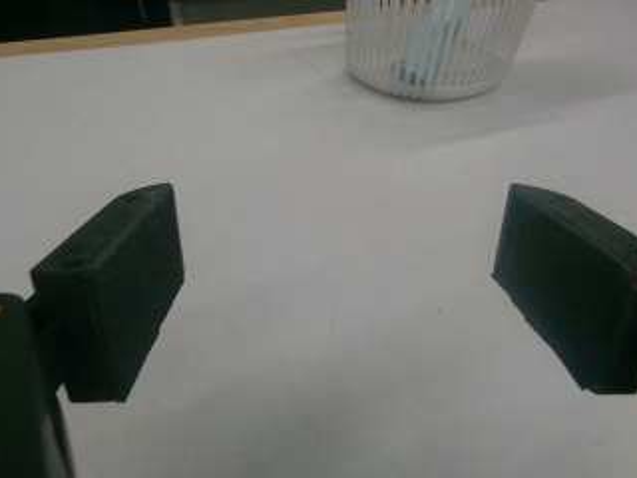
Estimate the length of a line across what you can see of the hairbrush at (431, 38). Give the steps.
Physical size ≈ 2.5 cm
Endpoints: (412, 28), (447, 46)
Size in pixels = sqrt((447 - 412)^2 + (46 - 28)^2) = 39 px
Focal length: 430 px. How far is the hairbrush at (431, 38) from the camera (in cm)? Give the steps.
Distance from the camera = focal length * physical size / size in pixels = 430 * 2.5 / 39 = 27.6 cm
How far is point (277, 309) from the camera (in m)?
0.163
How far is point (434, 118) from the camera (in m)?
0.282
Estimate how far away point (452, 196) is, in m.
0.222
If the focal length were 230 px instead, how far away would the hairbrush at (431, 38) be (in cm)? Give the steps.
Distance from the camera = focal length * physical size / size in pixels = 230 * 2.5 / 39 = 14.7 cm
